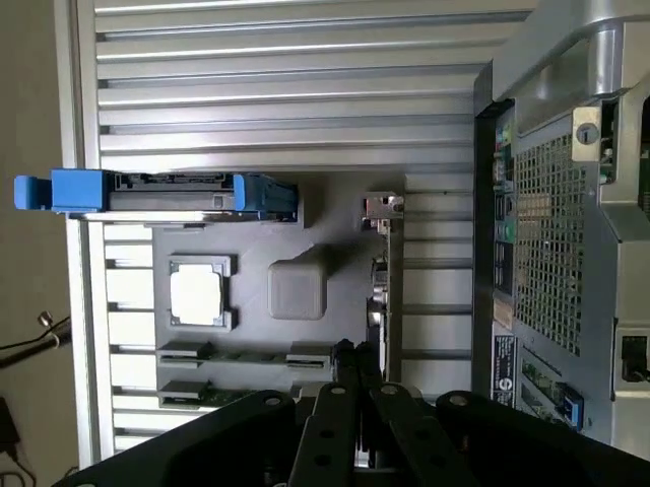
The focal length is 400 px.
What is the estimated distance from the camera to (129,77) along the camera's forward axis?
1.151ft

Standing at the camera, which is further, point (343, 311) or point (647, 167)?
point (343, 311)

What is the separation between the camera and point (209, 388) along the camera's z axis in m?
0.353

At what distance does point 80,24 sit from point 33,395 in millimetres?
1347

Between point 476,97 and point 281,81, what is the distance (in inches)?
6.22

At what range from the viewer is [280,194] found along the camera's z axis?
0.255 metres

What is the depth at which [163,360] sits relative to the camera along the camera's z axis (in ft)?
1.085

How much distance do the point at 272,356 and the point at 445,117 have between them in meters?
0.244

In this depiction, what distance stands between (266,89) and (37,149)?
1.209m

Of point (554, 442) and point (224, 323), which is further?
point (224, 323)

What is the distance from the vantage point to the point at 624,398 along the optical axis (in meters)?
0.165

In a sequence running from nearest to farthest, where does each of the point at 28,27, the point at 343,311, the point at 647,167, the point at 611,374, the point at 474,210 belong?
1. the point at 611,374
2. the point at 647,167
3. the point at 474,210
4. the point at 343,311
5. the point at 28,27

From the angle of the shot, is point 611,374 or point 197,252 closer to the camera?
point 611,374

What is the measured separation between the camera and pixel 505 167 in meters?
0.288

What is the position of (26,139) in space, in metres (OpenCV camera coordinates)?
(-0.907, -0.331, 1.206)

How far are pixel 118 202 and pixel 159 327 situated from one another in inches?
7.45

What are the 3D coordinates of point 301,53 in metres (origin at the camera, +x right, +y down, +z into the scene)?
(-0.019, -0.163, 0.332)

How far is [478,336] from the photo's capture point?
1.049ft

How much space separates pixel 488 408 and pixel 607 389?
109 millimetres

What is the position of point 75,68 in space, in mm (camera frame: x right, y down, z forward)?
(-225, -163, 358)

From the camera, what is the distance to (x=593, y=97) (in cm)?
17.3

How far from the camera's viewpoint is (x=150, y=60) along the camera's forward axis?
13.72 inches

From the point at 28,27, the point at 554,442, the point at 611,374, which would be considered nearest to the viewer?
the point at 554,442
